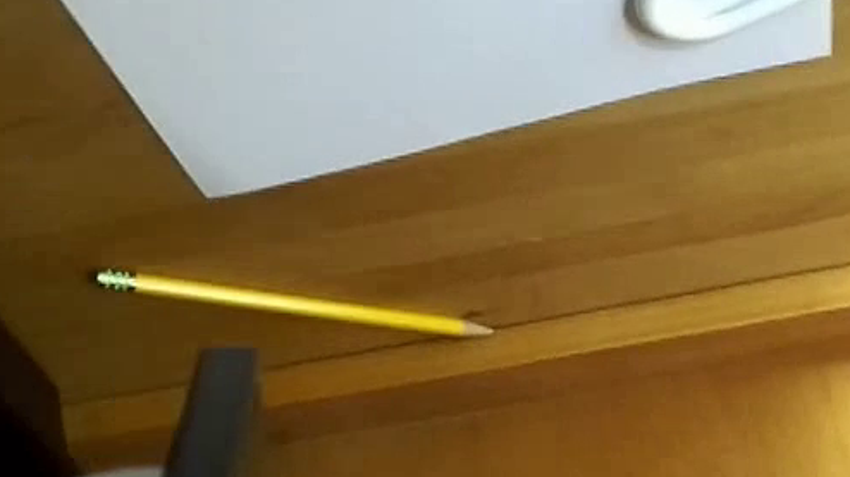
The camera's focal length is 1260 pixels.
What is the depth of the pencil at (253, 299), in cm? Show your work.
Physical span ≈ 17.9 cm
Opposite edges: (93, 277), (495, 333)
Span in pixels = √((495 − 93)² + (333 − 277)²) = 406 px
Depth = focal length × physical span ÷ span in pixels = 1260 × 17.9 ÷ 406 = 55.6 cm
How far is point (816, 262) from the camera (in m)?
0.540
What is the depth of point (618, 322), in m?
0.555
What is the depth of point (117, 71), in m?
0.398
